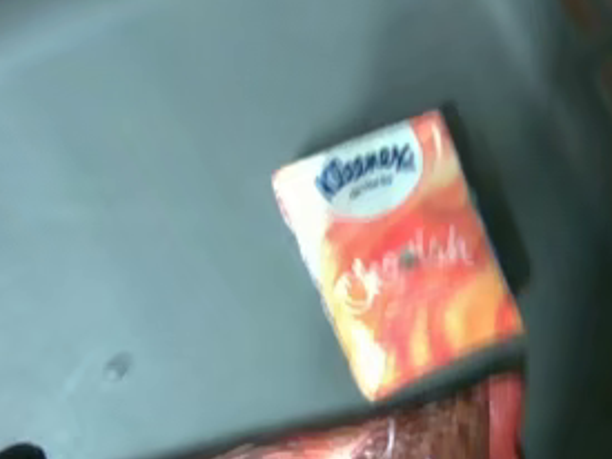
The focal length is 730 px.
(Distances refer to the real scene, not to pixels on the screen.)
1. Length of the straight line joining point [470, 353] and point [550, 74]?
9.9 cm
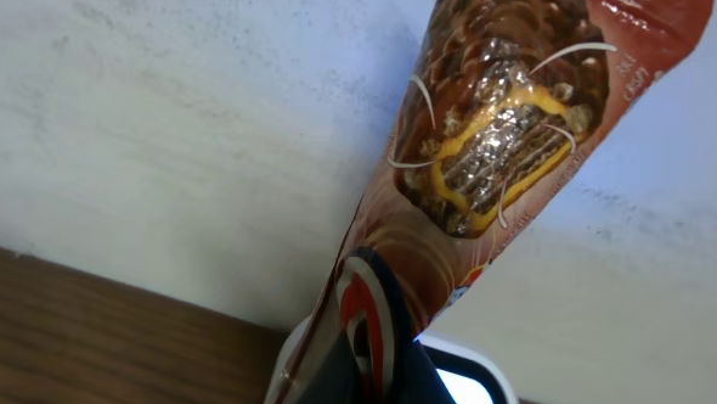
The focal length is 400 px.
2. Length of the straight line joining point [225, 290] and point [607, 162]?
17.3 cm
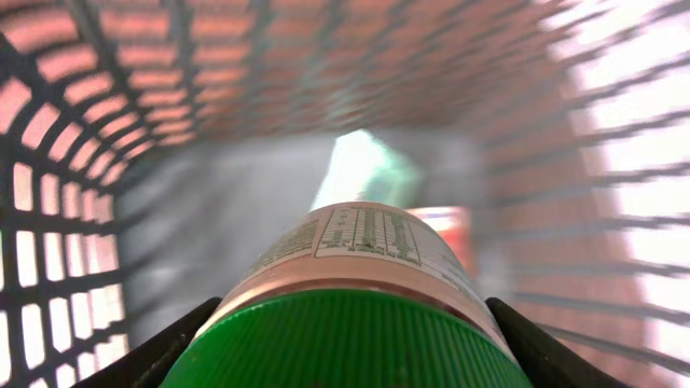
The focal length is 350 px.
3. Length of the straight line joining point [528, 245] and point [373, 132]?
19.6 cm
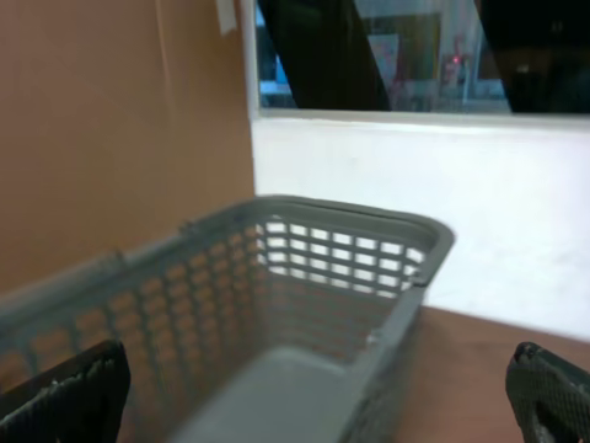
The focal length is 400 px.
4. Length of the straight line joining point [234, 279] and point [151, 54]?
36.1 cm
